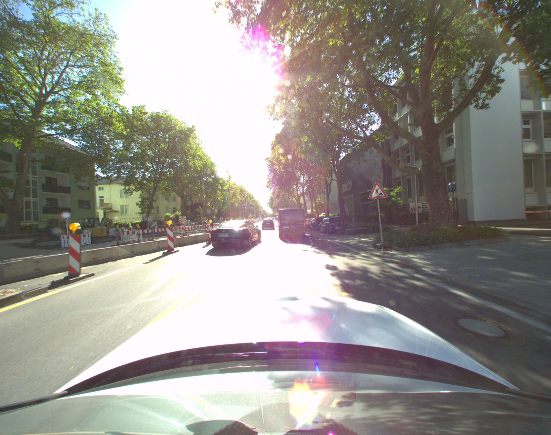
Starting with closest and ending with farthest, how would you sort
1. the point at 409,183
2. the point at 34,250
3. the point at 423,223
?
the point at 423,223, the point at 34,250, the point at 409,183

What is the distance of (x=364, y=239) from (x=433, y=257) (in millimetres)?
5346

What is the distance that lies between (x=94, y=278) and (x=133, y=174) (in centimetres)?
3137

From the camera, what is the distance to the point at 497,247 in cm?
735

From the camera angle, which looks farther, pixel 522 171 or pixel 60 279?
pixel 522 171

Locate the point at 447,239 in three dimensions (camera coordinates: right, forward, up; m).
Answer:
(6.75, 8.28, -0.93)

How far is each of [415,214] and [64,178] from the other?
4344 centimetres

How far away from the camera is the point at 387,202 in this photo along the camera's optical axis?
818 inches

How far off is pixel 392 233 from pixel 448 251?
2.46 meters

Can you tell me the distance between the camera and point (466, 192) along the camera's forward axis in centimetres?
1727

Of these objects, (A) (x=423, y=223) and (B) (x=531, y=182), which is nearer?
(A) (x=423, y=223)

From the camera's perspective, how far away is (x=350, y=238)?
43.8 feet

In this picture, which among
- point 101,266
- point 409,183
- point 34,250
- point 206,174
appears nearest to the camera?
point 101,266

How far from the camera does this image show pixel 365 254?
8090 mm

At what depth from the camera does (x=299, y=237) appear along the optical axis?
1574 cm

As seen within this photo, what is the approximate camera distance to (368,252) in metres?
8.52

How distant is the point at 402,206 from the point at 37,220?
42.6 m

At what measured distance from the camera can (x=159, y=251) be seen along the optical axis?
10.1 meters

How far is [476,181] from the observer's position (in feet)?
54.7

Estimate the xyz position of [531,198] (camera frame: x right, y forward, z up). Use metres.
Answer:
(21.23, 17.33, 1.47)

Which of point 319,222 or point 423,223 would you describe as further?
point 319,222

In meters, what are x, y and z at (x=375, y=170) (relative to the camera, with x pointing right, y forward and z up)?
(13.30, 28.40, 6.23)

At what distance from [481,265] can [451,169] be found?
20687mm
